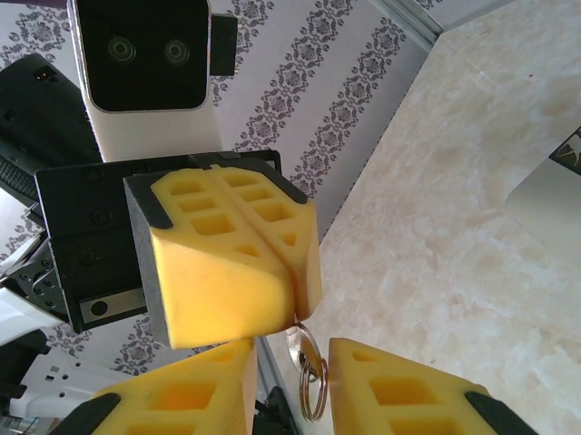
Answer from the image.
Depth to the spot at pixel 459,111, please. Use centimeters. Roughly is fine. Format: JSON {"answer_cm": 53}
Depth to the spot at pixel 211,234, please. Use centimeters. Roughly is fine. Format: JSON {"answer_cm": 10}
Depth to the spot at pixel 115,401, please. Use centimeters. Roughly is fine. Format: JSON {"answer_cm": 6}
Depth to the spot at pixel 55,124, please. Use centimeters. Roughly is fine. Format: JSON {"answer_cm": 18}
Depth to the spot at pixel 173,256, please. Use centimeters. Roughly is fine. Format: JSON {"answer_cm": 9}
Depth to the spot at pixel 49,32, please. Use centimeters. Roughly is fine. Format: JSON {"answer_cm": 60}
